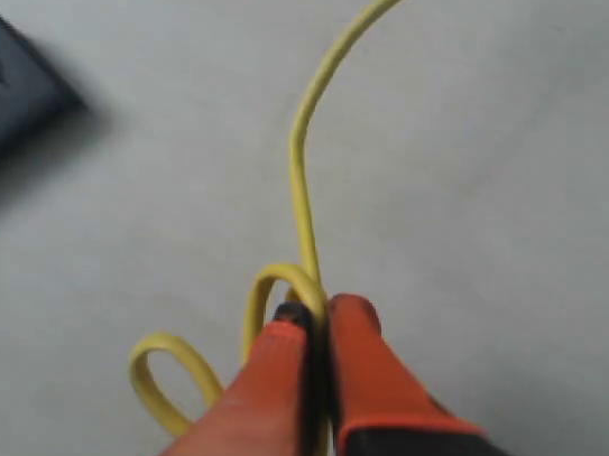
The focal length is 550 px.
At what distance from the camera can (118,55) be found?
233 mm

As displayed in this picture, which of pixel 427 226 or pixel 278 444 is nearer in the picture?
pixel 278 444

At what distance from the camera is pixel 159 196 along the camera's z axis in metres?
0.228

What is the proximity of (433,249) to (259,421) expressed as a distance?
0.170 metres

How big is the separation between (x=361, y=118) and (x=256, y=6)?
0.068m

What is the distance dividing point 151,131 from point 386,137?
0.324 ft

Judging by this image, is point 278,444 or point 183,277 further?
point 183,277

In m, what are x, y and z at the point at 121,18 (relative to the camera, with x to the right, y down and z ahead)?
(-0.078, -0.090, 0.235)

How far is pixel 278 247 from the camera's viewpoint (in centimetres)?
22.9

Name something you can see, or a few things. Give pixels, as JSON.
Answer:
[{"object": "cable", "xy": [298, 175]}]

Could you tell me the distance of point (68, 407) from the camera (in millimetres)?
219

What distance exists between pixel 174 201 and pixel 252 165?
35 mm

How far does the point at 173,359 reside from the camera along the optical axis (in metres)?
0.223

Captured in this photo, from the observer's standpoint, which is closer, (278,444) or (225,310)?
(278,444)

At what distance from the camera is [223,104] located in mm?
233

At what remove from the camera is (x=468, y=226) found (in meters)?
0.234

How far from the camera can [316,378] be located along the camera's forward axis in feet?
0.359

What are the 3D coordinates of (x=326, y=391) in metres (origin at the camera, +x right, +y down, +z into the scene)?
(0.005, 0.033, 0.113)
